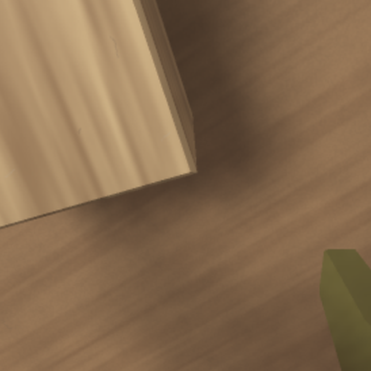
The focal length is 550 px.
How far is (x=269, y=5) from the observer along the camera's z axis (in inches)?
6.18

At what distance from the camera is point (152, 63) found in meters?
0.118

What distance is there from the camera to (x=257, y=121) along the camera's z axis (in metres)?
0.173

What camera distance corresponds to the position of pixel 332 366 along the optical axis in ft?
0.718

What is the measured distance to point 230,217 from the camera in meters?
0.188

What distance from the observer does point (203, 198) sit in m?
0.184

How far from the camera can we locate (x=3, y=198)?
132 millimetres
